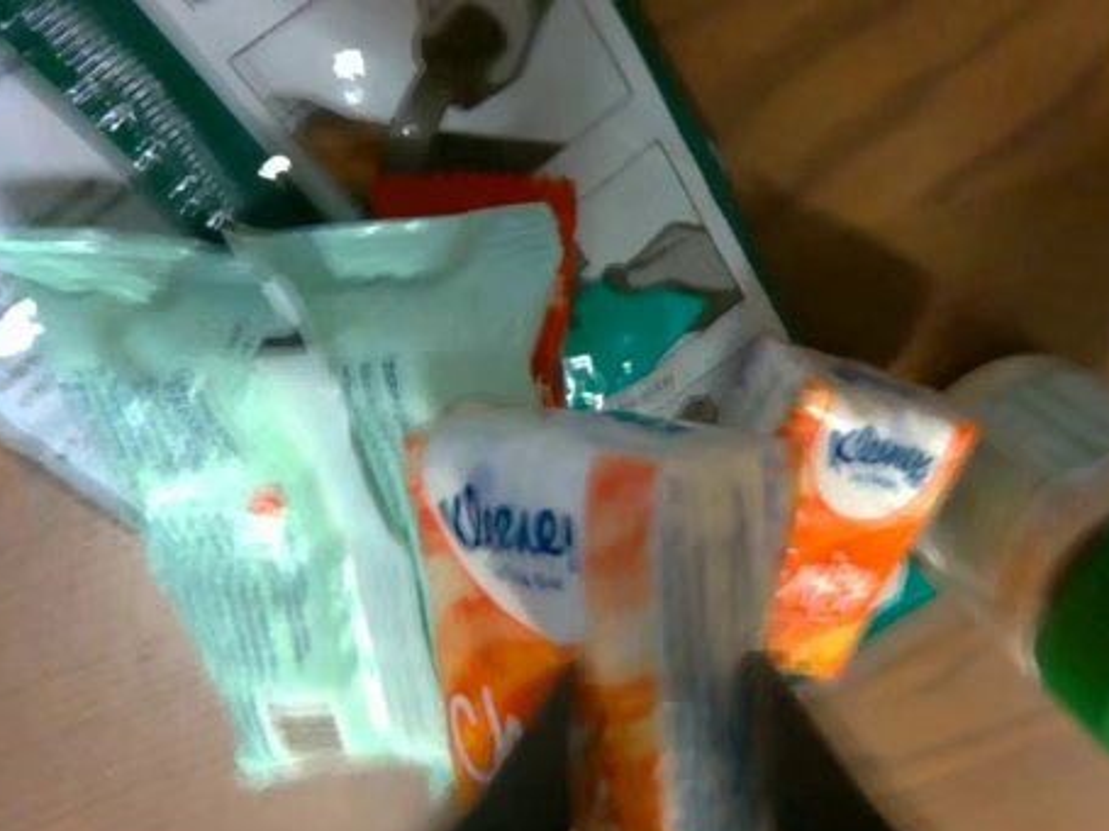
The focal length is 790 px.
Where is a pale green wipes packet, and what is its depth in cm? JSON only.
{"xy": [205, 417], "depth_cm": 12.4}
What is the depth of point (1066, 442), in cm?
17.6
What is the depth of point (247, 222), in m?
0.13
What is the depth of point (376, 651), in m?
0.15
